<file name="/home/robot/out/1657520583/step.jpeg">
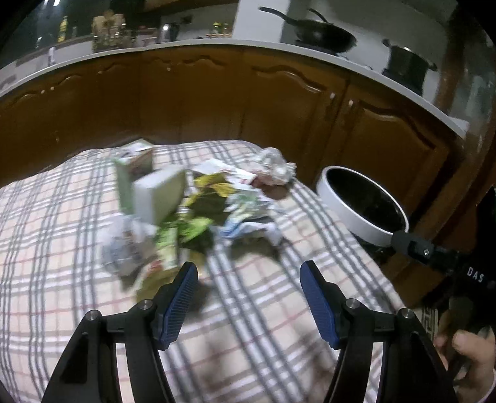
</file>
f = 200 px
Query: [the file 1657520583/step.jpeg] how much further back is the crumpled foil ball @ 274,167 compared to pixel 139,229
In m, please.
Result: 0.148 metres
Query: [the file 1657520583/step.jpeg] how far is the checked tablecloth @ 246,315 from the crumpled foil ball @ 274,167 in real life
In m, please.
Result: 0.216 metres
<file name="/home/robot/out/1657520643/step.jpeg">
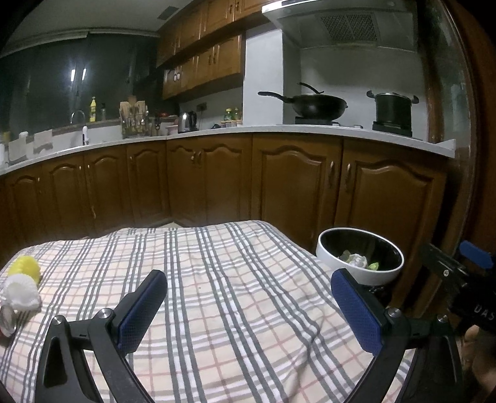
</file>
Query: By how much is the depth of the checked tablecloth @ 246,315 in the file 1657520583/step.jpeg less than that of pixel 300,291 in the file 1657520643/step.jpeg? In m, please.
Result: 0.117 metres
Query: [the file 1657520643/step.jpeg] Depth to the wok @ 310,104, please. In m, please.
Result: 0.944 metres
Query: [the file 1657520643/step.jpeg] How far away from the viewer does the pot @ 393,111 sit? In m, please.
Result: 0.744 metres
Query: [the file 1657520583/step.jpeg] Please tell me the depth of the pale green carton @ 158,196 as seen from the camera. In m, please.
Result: 0.210 metres
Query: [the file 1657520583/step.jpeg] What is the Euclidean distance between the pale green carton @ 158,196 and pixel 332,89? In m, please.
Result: 0.674 metres
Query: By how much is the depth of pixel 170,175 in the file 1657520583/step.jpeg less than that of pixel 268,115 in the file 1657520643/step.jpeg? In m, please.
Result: 1.014 metres
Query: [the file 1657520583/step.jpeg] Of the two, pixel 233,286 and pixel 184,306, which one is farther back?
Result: pixel 233,286
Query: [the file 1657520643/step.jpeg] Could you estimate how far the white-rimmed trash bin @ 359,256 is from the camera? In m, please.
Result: 0.424 metres
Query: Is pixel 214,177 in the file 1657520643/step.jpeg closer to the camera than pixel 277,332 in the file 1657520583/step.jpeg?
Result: no
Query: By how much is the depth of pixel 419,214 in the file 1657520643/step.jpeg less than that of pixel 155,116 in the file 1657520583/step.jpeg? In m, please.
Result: 0.602 metres
